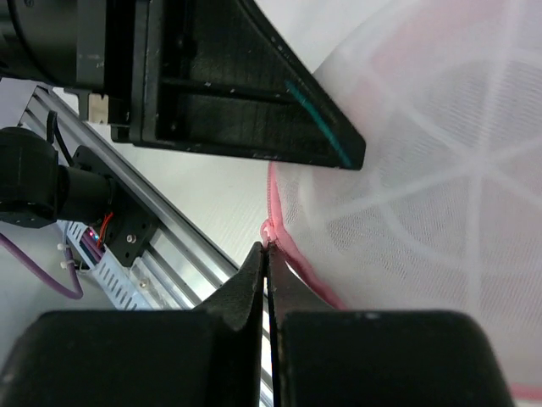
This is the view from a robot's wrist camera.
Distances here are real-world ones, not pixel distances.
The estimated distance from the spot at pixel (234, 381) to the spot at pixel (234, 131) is 3.6 in.
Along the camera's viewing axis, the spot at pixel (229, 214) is 13.1 in out.
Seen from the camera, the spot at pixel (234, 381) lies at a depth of 2.0 in.
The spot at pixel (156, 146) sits 4.6 in from the camera.
